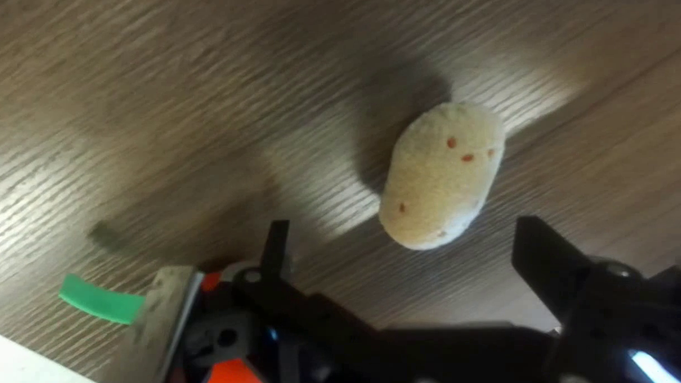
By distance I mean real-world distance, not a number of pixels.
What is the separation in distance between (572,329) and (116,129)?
14.3 centimetres

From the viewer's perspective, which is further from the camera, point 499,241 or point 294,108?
point 499,241

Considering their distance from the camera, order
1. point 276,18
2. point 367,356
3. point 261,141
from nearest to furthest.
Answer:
point 367,356
point 276,18
point 261,141

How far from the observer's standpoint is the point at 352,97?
15.1 centimetres

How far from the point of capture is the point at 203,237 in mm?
169

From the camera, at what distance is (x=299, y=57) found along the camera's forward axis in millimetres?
138

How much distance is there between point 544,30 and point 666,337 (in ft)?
0.359

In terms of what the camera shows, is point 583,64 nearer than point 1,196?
No

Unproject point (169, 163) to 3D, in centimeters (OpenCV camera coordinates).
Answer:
(-6.2, -1.0, 14.8)

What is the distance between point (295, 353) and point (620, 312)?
7.3 cm

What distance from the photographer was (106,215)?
0.505ft

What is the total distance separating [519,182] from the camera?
0.193 meters

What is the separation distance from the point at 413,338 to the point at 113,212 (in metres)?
0.122

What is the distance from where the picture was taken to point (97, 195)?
0.149 meters

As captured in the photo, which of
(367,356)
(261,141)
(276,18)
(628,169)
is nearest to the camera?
(367,356)

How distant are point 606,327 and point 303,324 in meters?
0.064

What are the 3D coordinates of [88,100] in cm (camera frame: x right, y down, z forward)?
(-8.1, -2.9, 13.0)

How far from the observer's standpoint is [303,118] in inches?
5.93

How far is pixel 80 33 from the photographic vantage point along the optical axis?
120 mm

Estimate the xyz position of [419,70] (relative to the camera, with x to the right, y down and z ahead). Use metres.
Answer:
(0.029, -0.045, 0.151)

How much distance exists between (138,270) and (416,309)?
14.2cm

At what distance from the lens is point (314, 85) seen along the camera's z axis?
5.70 inches

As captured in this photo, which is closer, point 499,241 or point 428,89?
point 428,89
